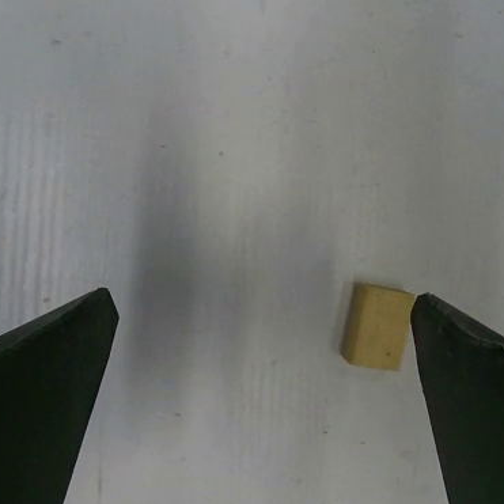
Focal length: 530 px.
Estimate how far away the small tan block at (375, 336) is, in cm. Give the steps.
Physical size ~ 3.2 cm
Endpoints: (369, 367), (385, 287)
Apparent size = sqrt((385 - 369)**2 + (367 - 287)**2) = 82 px
Distance = focal length * physical size / apparent size = 530 * 3.2 / 82 = 20.7 cm
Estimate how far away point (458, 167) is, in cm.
22.4
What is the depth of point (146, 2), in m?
0.197
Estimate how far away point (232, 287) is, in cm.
21.2
